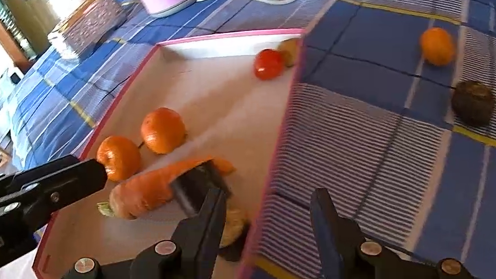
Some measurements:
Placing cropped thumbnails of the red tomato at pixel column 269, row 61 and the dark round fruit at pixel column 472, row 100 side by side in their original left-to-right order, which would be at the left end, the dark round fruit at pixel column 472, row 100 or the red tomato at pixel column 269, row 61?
the red tomato
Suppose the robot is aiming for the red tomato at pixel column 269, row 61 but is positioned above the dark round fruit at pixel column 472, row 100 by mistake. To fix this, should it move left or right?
left
